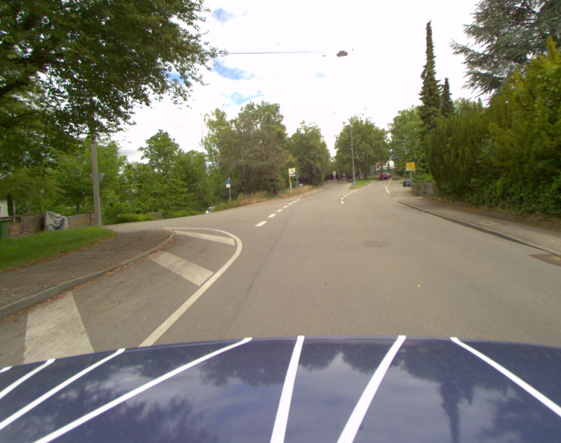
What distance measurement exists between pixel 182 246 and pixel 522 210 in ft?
35.1

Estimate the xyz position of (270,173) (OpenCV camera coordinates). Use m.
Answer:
(-0.99, -5.11, 31.03)

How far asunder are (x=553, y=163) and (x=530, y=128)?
188cm

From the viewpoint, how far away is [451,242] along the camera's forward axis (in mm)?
9160

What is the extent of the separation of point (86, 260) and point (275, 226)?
20.2ft

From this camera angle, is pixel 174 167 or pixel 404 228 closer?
pixel 404 228

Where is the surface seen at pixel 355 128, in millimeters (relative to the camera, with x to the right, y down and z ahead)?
(19745, -24339, 74838)

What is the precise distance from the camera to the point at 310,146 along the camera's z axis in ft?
173

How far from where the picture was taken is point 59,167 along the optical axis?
849 cm

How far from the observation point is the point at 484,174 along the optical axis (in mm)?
10671

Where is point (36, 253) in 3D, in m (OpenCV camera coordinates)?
(-6.88, 0.85, 9.17)

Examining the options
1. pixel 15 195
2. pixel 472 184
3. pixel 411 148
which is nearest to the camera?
pixel 472 184

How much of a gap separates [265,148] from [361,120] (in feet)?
180

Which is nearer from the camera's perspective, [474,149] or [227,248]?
[227,248]

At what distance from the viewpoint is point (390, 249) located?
835cm

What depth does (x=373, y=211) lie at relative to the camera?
1898cm

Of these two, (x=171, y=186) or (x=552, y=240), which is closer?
(x=552, y=240)

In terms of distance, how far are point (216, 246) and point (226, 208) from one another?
2252cm

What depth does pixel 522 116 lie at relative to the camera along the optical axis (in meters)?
8.09

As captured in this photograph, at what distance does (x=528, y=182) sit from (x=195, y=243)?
32.8 ft

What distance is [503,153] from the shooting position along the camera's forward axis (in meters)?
8.97

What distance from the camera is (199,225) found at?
15.1 m

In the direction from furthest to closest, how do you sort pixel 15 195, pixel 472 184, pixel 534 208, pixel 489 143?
pixel 15 195
pixel 472 184
pixel 489 143
pixel 534 208
